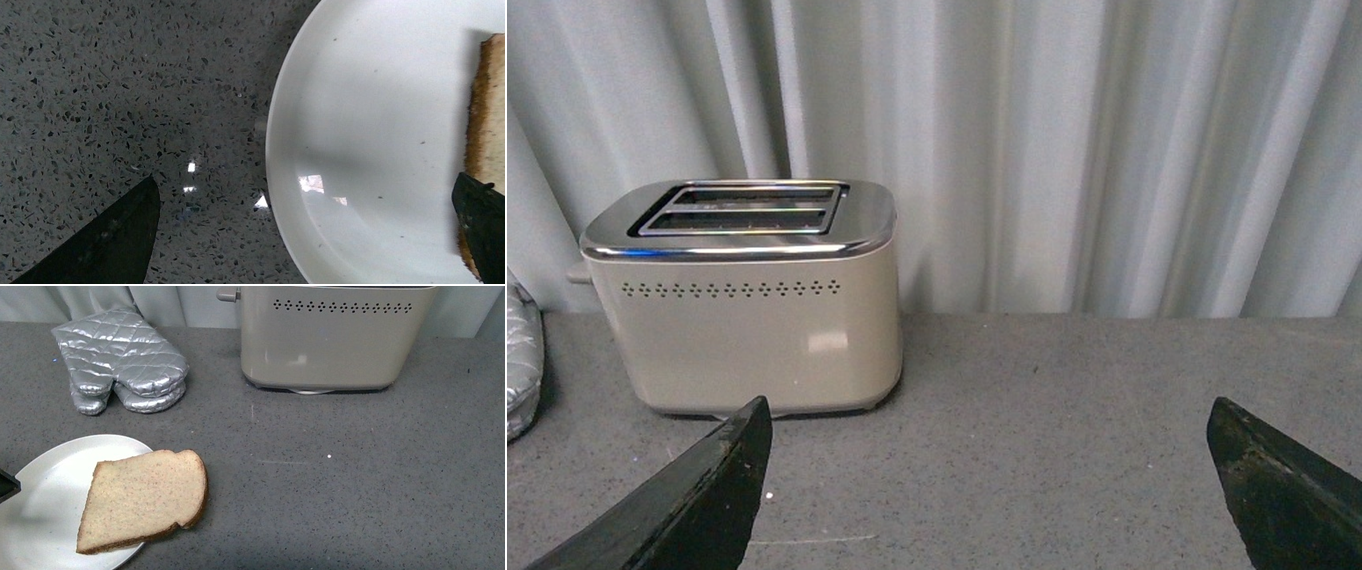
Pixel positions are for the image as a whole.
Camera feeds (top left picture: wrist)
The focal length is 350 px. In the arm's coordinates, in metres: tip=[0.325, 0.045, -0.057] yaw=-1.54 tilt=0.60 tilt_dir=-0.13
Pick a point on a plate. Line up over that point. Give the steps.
Plate: at (375, 128)
Going straight down, the gripper lands at: (281, 174)
Gap right in the image: about 0.045 m
Gap up in the image: about 0.021 m
Image right, in the arm's axes = (cos(yaw), sin(yaw)) = (cos(-1.54), sin(-1.54)) = (0.031, -1.000)
Image up, in the arm's axes = (-sin(yaw), cos(yaw)) = (1.000, 0.031)
Move = gap right * image right + gap up * image up = 0.045 * (0.031, -1.000) + 0.021 * (1.000, 0.031) = (0.022, -0.044) m
New position = tip + move = (0.325, 0.045) + (0.022, -0.044) = (0.347, 0.001) m
Length of the move = sqrt(0.022^2 + (-0.044)^2) = 0.049 m
Lined up before moving (within 0.02 m)? 0.049 >= 0.02, so no
